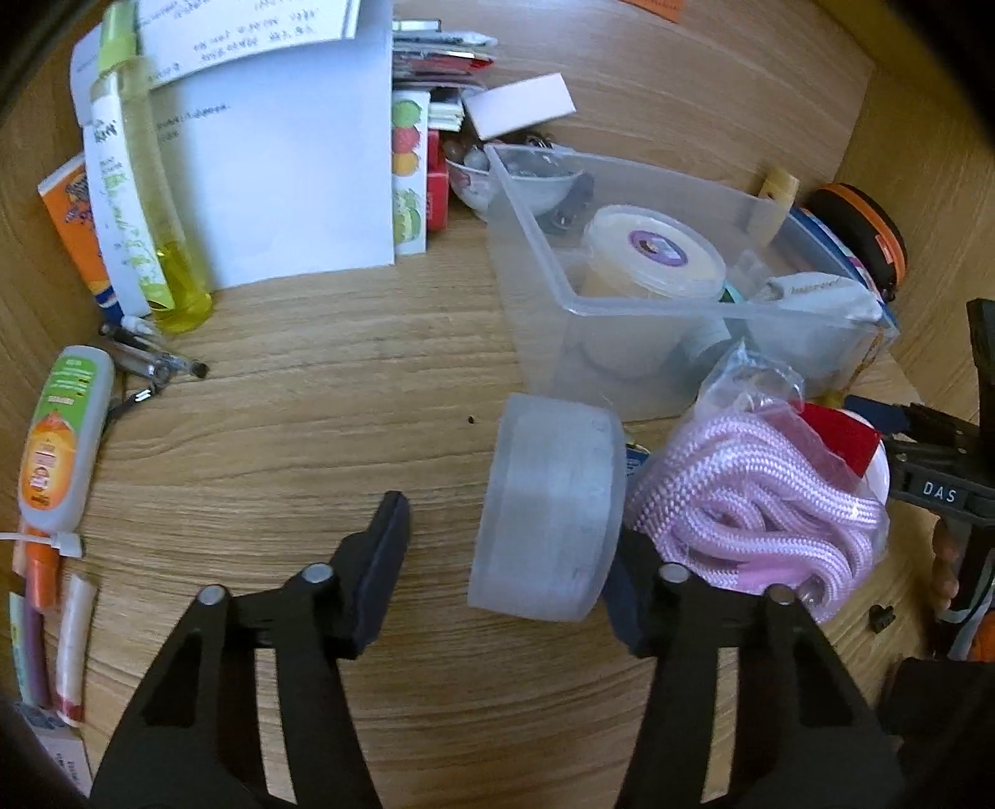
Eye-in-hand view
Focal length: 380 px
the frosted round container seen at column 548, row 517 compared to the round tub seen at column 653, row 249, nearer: the frosted round container
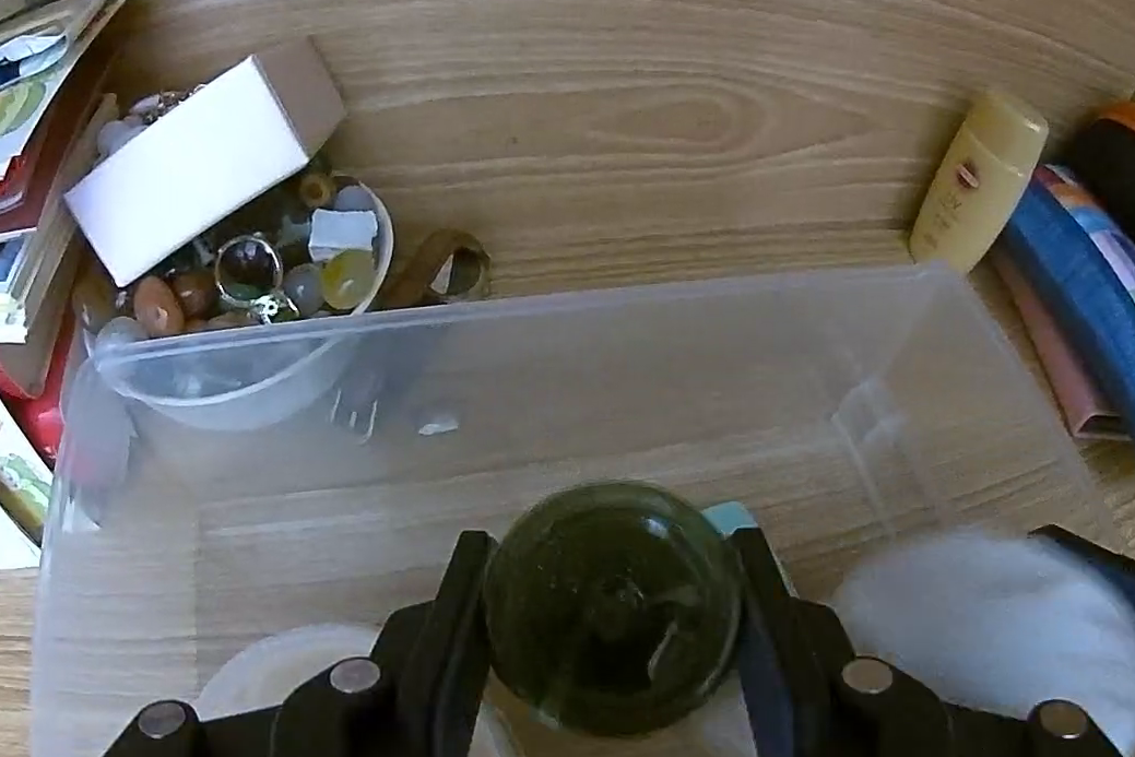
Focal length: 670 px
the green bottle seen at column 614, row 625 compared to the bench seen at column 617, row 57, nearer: the green bottle
